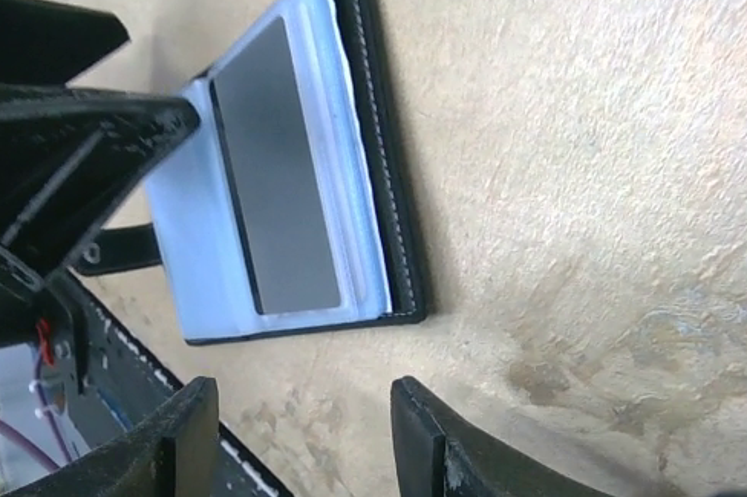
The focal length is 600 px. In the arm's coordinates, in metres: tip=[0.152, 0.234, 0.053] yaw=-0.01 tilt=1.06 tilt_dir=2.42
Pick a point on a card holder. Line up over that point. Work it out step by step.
Card holder: pixel (283, 220)
Going straight down, the gripper lands at: (421, 354)
Gap right in the picture ~ -0.048 m
Gap up in the picture ~ 0.035 m
Picture right, in the arm's axes = (cos(yaw), sin(yaw)) = (cos(-0.01), sin(-0.01)) = (1.000, -0.010)
Picture up, in the arm's axes = (-sin(yaw), cos(yaw)) = (0.010, 1.000)
Move = gap right * picture right + gap up * picture up = -0.048 * (1.000, -0.010) + 0.035 * (0.010, 1.000) = (-0.048, 0.035) m
New position = tip + move = (0.152, 0.234) + (-0.048, 0.035) = (0.104, 0.269) m
Length of the move = sqrt((-0.048)**2 + 0.035**2) = 0.059 m
Lined up to begin with (within 0.02 m)? 0.059 >= 0.02, so no
